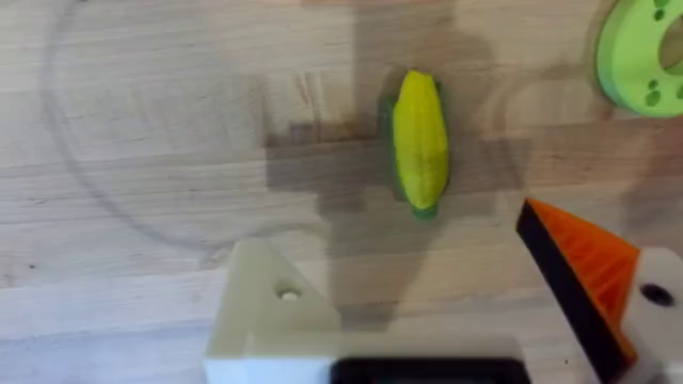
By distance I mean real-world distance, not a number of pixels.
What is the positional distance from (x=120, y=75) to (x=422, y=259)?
0.240m

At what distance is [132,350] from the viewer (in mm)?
317

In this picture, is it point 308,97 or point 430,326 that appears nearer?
point 308,97

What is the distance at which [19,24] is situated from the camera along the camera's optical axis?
0.712 feet

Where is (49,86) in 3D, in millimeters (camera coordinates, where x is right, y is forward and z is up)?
(-172, 231, 65)

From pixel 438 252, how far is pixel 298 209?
113 millimetres

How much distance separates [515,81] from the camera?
0.821ft

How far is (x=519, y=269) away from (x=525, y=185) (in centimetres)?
7.4

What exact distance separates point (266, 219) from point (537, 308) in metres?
0.241

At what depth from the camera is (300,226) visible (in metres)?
0.282

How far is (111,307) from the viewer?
0.981ft

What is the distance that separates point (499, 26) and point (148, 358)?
1.181 ft

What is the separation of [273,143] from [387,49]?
3.65 inches

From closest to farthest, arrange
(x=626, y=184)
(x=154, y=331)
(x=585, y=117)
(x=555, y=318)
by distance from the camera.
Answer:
(x=585, y=117) < (x=626, y=184) < (x=154, y=331) < (x=555, y=318)

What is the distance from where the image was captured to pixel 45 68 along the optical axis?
0.744 feet

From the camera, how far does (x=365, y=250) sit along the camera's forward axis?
294 millimetres

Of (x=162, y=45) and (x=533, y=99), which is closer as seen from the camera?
(x=162, y=45)

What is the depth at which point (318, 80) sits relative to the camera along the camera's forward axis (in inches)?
9.49

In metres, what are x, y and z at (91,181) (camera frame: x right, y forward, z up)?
(-0.163, 0.256, 0.009)

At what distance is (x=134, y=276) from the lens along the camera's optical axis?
0.947ft

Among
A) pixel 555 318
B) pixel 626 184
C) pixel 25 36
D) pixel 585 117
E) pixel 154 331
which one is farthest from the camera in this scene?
pixel 555 318

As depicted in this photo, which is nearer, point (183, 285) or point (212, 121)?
point (212, 121)

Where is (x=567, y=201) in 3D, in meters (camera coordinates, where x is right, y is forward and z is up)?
(0.170, 0.289, -0.004)
